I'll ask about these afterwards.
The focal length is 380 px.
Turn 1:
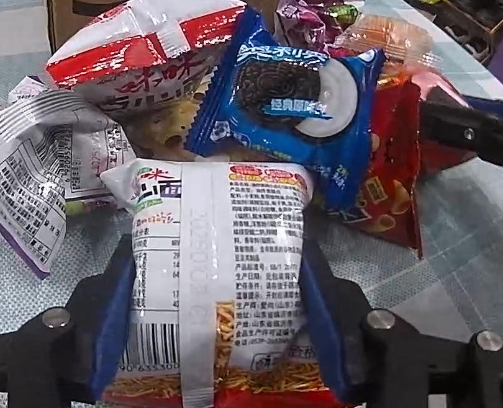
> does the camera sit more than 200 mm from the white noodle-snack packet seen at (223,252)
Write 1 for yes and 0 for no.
0
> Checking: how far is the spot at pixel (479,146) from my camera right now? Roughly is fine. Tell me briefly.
170 mm, roughly.
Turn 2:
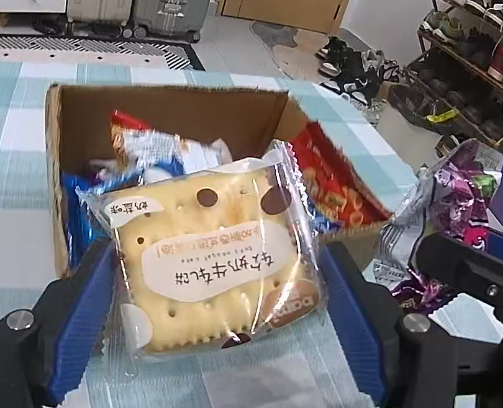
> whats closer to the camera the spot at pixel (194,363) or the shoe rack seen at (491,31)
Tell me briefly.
The spot at pixel (194,363) is closer to the camera.
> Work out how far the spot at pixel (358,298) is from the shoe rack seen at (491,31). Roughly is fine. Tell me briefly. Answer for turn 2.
The distance is about 2459 mm.
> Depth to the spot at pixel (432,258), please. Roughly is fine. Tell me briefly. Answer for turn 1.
Its depth is about 234 mm.
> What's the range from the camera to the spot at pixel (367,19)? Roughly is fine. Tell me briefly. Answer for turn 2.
3055 mm, roughly.
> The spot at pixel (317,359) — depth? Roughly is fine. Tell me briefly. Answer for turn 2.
347 mm.
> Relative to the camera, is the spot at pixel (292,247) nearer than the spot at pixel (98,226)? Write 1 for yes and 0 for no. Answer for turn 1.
1
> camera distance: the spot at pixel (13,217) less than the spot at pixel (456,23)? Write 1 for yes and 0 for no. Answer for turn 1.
1
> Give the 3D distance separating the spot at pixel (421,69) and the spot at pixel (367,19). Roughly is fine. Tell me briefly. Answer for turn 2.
That's roughly 1067 mm.
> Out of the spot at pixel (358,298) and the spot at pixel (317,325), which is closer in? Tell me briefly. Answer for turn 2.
The nearer one is the spot at pixel (358,298).
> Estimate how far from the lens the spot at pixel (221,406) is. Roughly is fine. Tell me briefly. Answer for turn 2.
I'd say 290 mm.
